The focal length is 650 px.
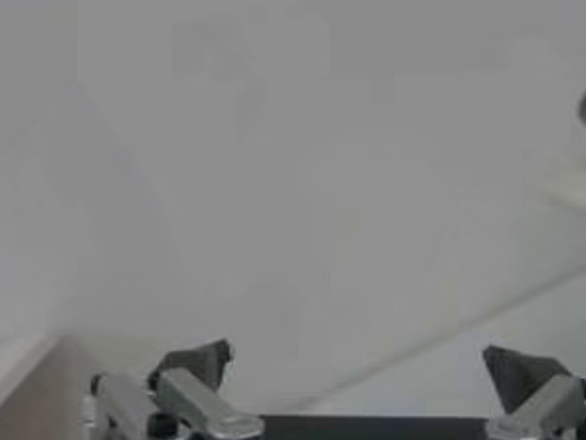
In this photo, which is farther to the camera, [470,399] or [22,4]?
[22,4]

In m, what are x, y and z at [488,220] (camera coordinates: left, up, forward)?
(-0.200, -0.001, 0.656)

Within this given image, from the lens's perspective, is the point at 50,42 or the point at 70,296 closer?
the point at 50,42

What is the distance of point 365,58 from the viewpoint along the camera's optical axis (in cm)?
62.4

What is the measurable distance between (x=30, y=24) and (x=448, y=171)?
1.421 ft

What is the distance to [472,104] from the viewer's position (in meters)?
0.628

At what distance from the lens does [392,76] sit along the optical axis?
0.627m

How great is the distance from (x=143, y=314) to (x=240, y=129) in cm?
22.2

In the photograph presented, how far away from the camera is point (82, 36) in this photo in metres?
0.637

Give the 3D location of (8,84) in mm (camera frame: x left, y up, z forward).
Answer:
(279, 134, 653)

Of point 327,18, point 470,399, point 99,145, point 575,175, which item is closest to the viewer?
point 575,175

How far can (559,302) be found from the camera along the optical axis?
24.95 inches

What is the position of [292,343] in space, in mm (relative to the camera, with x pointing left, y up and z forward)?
(0, -131, 700)

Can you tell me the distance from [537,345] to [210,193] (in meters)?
0.348

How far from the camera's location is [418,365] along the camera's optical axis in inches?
25.92

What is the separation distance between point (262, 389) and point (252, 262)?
0.143 meters

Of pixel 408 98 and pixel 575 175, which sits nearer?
pixel 575 175

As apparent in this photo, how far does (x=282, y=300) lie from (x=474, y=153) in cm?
24.8

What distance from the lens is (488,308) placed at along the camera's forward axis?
0.678 meters

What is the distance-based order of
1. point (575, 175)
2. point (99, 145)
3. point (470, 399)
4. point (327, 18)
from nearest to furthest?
1. point (575, 175)
2. point (470, 399)
3. point (327, 18)
4. point (99, 145)

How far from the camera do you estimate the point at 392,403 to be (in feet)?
2.059

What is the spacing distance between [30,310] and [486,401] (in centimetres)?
47.3

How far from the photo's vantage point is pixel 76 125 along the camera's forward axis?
659 millimetres
